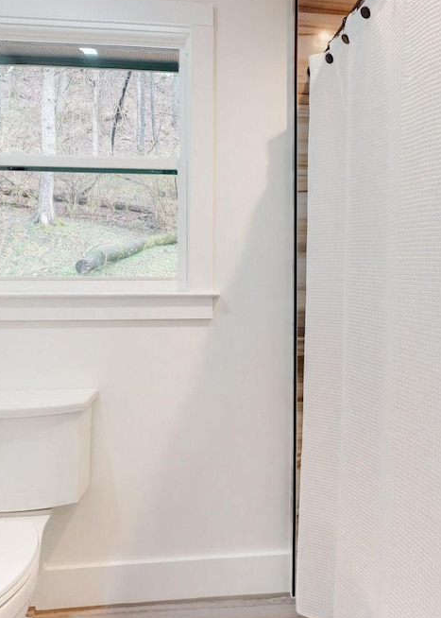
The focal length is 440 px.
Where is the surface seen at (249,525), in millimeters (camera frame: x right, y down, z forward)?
(104, 798, 1733)

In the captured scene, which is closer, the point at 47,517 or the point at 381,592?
the point at 381,592

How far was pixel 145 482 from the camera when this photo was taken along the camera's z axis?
1.65 metres

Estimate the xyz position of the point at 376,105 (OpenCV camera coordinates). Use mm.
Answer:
(361, -475, 1025)

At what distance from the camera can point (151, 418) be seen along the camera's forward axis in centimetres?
164

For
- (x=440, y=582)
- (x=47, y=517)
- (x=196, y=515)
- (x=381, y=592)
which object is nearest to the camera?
(x=440, y=582)

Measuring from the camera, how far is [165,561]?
1.67 m

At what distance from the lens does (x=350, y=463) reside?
46.3 inches

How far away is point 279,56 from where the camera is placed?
159 centimetres

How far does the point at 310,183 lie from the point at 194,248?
1.54 ft

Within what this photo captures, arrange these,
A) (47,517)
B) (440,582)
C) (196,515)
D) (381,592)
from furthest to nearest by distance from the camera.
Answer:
(196,515) → (47,517) → (381,592) → (440,582)

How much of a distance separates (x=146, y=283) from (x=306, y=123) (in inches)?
32.7

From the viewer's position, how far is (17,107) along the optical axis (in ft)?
5.05

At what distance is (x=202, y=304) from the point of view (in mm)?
1628

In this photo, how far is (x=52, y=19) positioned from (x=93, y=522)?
1.78 metres

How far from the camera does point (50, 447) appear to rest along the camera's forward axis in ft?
4.64

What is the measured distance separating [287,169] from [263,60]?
406 mm

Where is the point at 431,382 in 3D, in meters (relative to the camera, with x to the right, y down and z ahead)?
(0.38, 0.13, 0.85)

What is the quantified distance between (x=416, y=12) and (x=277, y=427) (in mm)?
1353

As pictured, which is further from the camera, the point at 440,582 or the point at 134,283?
the point at 134,283

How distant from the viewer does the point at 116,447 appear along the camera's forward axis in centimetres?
163

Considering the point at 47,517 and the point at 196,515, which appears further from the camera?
the point at 196,515

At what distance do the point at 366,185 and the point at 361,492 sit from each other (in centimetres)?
74
